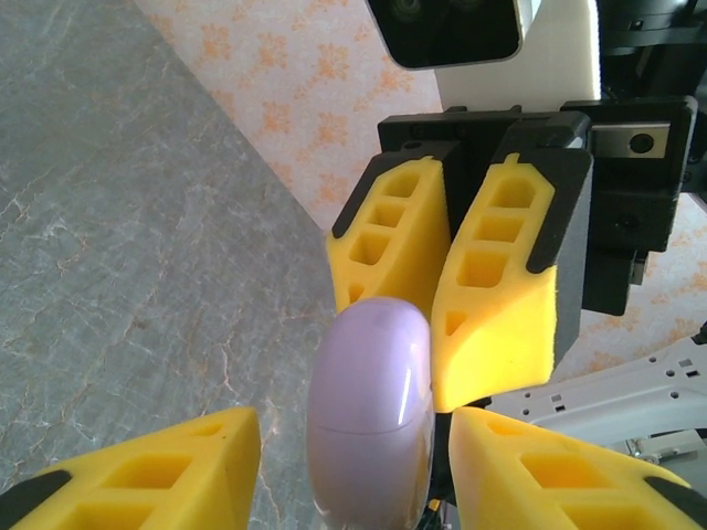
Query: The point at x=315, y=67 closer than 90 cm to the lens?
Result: yes
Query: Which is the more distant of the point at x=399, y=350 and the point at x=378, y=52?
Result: point at x=378, y=52
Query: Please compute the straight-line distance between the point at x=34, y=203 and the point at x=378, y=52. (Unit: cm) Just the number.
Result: 46.8
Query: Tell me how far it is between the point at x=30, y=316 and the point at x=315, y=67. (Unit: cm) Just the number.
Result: 50.3
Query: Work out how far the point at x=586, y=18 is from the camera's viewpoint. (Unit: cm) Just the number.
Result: 12.3
